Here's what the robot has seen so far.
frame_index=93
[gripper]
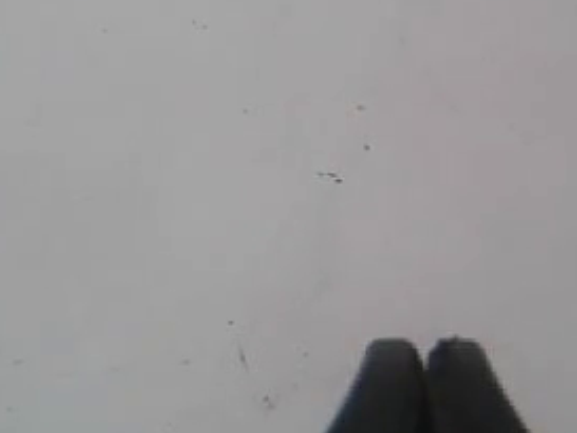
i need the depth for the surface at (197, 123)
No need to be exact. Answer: About 342 mm
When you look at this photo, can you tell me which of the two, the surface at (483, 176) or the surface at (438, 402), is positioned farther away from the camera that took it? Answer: The surface at (483, 176)
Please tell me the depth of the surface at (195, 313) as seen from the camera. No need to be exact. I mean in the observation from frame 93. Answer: About 288 mm
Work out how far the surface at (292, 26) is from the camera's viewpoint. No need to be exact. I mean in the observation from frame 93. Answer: About 370 mm
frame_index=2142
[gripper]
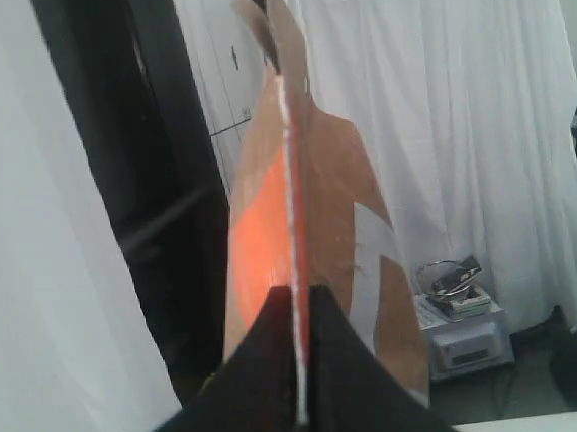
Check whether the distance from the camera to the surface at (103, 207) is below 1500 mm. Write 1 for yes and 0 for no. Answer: 1
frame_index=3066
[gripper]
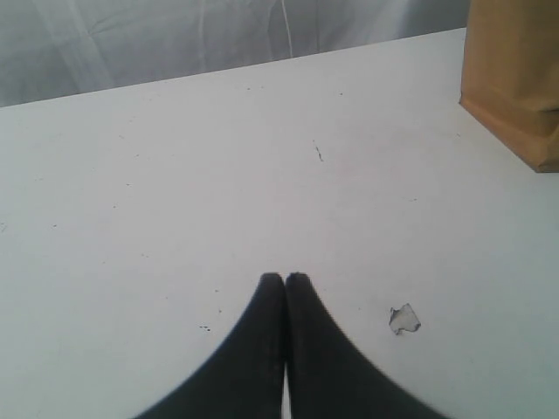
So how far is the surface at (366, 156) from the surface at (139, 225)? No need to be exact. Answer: About 234 mm
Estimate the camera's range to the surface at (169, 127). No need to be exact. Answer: About 537 mm
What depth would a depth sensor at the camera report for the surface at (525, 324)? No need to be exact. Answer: About 282 mm
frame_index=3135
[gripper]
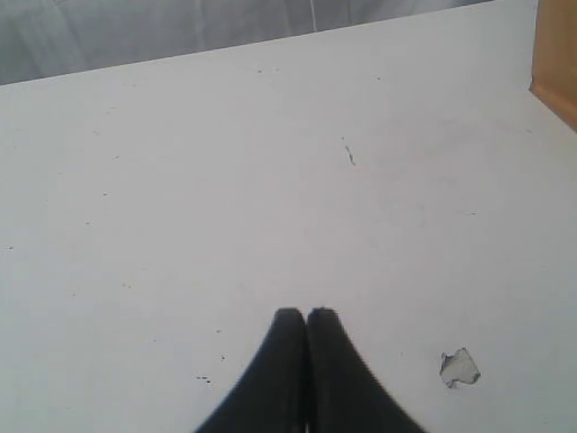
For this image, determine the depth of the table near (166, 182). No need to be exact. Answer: About 459 mm
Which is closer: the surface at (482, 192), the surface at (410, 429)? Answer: The surface at (410, 429)
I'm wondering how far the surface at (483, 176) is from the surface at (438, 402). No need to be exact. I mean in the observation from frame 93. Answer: About 213 mm
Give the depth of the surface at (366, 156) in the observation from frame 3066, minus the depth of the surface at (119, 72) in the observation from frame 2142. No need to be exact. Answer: -1355 mm
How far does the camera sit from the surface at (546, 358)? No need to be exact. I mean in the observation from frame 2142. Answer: About 2046 mm
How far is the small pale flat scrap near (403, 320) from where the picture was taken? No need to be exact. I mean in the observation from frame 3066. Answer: About 293 mm
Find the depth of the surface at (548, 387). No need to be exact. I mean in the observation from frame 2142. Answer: About 1888 mm
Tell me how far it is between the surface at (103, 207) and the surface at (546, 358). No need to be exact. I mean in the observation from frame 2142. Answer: About 1935 mm
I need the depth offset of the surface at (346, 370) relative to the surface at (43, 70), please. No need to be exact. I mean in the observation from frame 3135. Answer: About -667 mm
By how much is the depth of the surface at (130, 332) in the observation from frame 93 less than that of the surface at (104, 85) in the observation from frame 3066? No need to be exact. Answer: 471 mm
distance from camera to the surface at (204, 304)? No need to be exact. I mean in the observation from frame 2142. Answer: About 2356 mm
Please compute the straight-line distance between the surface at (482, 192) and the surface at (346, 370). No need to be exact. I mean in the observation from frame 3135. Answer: About 340 mm
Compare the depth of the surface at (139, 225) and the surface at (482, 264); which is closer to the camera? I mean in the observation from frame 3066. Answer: The surface at (482, 264)
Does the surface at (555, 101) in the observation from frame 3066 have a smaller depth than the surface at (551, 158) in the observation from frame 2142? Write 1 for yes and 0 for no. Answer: 1
